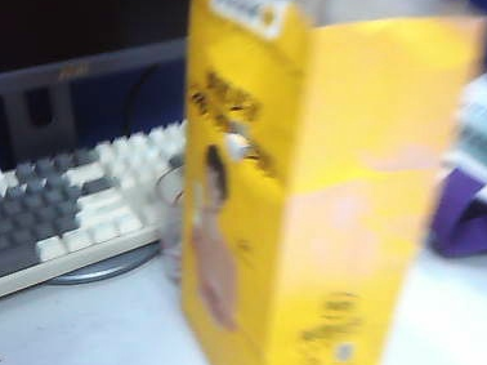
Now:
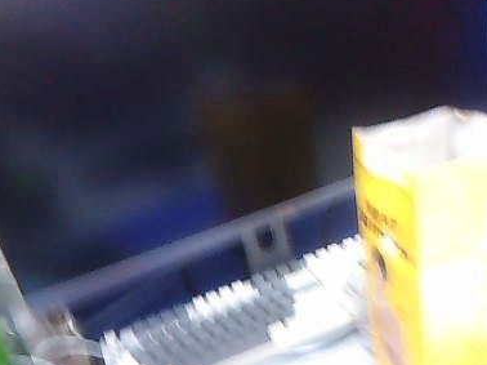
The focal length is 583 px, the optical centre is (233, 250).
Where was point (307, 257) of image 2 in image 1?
[101, 147]
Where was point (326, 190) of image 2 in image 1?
[135, 54]
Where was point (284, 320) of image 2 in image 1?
[63, 235]
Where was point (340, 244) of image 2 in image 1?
[149, 134]
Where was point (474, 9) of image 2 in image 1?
out of view
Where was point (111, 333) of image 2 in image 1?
out of view
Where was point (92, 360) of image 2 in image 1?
out of view
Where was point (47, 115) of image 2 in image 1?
out of view
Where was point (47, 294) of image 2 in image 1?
out of view
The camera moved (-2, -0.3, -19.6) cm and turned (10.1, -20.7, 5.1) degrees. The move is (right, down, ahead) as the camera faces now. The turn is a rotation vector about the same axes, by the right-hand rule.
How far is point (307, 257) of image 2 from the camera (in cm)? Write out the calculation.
Same point in image 1: (101, 147)
Lens distortion: small
With the camera's turn undone = (101, 147) rotated by (-10.1, 20.7, -5.1) degrees = (311, 255)
Shift in x = 311 - 307 = 4 px, too small to triangulate
Estimated depth ≈ 82.0 cm
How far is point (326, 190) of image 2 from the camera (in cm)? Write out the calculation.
Same point in image 1: (135, 54)
Lens distortion: small
With the camera's turn undone = (135, 54) rotated by (-10.1, 20.7, -5.1) degrees = (336, 164)
Shift in y = 164 - 190 = -26 px
Pixels from centre = 164 - 250 = -86 px
Depth = (focal length · move down - pixels from centre · move ahead) / shift = (583 · (-0.3) - (-86) · (-19.6)) / (-26) = (-174.9 - 1685.6) / (-26) = -1860.5 / (-26) = 71.6 cm
